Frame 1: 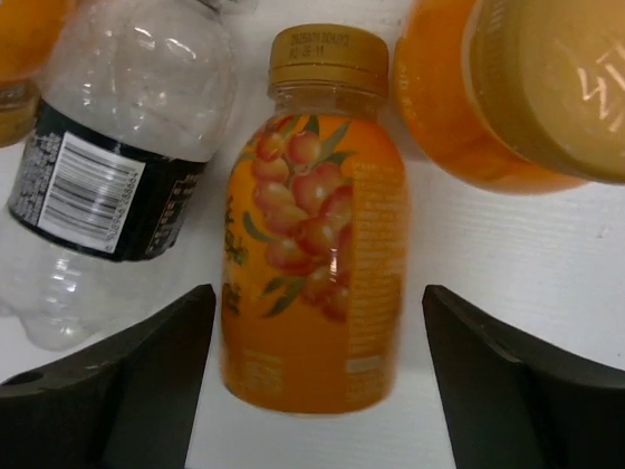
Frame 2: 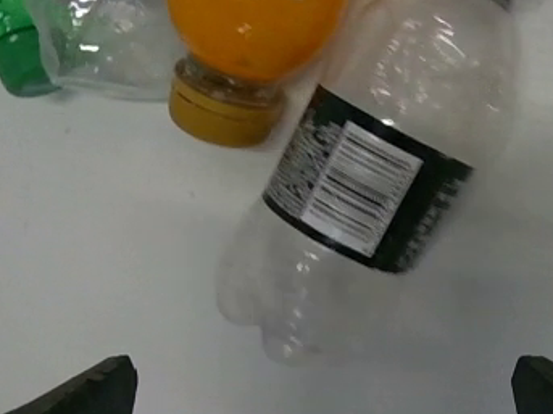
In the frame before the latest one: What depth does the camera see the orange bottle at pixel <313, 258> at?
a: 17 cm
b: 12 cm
b
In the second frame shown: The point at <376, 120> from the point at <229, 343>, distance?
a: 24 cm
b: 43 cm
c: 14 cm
c
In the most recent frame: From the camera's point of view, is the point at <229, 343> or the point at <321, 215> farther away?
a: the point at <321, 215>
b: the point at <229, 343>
b
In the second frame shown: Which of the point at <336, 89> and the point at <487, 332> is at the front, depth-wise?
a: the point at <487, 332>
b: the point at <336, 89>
b
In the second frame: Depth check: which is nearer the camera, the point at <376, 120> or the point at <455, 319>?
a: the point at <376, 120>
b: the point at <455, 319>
a
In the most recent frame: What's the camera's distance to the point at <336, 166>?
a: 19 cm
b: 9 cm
a
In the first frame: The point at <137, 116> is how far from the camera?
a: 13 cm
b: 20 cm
a
